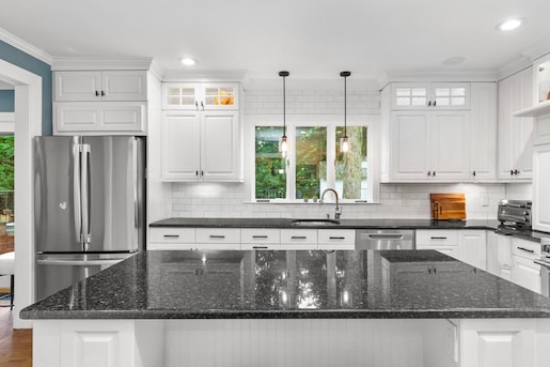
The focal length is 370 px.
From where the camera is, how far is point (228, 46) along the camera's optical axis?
345 cm

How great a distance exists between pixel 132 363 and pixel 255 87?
3.81 metres

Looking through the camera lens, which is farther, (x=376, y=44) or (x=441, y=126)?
(x=441, y=126)

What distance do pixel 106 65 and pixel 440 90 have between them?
3.51 metres

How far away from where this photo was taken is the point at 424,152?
13.6 ft

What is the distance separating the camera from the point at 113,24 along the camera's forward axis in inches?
118

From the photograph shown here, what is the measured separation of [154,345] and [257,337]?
0.42m

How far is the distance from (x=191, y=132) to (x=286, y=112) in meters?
1.19

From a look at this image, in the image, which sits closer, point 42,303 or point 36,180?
point 42,303

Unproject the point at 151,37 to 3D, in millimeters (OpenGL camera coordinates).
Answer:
(-1059, 1239, -3271)

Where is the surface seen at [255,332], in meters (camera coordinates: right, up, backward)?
(-0.08, -0.63, -1.56)

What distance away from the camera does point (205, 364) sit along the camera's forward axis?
5.14 ft

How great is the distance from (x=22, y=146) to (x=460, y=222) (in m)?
4.52

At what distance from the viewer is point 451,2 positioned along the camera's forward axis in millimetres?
2639

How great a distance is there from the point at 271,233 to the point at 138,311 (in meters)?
2.71

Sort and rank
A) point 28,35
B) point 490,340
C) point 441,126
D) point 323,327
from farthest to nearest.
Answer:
point 441,126, point 28,35, point 323,327, point 490,340

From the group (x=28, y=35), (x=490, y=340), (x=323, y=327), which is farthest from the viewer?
(x=28, y=35)

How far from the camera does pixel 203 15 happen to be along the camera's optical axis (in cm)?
286

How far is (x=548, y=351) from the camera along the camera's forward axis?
1195 mm

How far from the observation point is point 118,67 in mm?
3804

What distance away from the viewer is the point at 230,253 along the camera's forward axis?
226 cm

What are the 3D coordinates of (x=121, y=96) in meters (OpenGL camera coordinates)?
(-1.54, 0.86, -3.81)

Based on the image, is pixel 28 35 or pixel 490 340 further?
pixel 28 35
